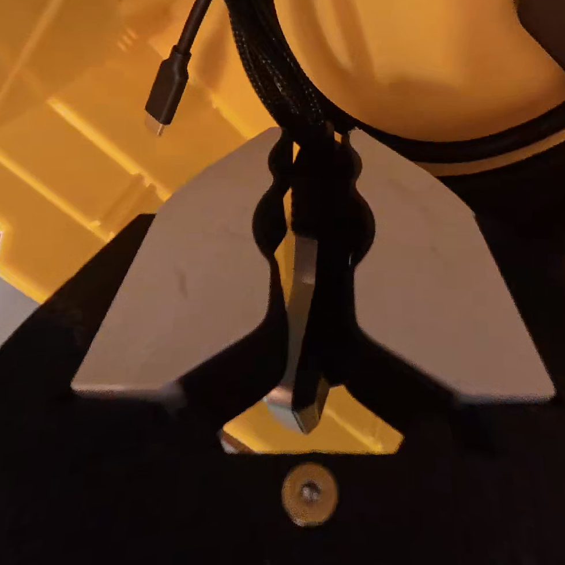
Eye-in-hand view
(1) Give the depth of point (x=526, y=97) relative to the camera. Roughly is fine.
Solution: I'd say 15 cm.
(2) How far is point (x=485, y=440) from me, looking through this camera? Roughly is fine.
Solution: Depth: 7 cm.
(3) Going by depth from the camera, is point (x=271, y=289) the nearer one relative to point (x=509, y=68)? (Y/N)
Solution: Y
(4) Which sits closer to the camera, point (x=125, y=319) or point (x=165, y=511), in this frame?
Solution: The nearer one is point (x=165, y=511).
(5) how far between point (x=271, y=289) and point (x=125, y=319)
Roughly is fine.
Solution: Around 2 cm, point to point.
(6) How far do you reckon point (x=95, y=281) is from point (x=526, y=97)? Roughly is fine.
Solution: Best guess: 15 cm.
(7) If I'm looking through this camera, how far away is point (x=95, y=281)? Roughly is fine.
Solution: It's about 8 cm away.
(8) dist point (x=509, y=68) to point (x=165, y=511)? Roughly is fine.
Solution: ~15 cm
